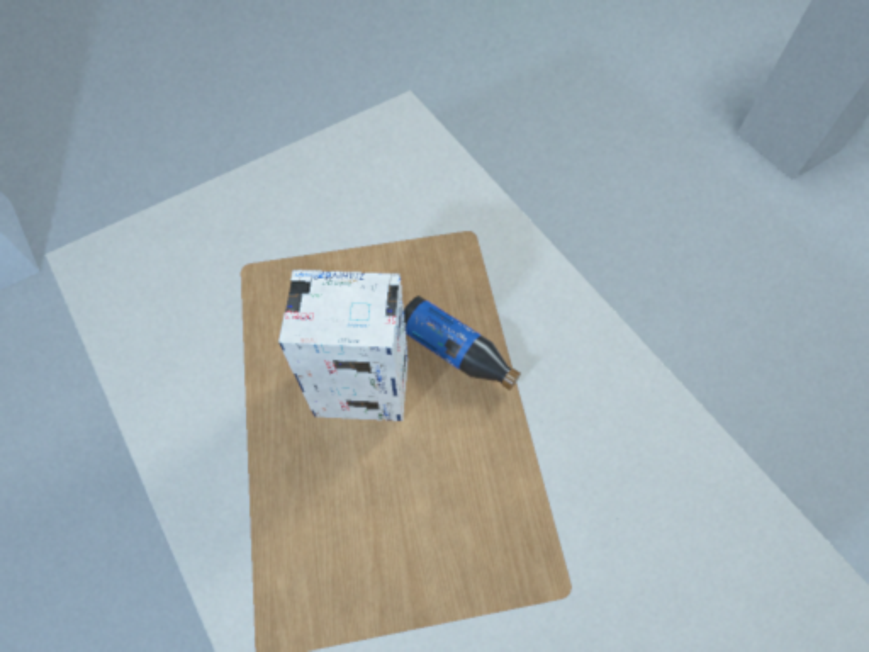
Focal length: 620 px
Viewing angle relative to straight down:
29 deg
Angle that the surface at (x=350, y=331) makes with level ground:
0 deg
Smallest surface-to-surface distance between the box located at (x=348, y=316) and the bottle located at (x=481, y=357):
22 millimetres
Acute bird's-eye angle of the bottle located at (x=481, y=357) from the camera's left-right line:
37 deg
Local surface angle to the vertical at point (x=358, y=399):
0 deg
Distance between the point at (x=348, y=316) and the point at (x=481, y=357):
237 millimetres
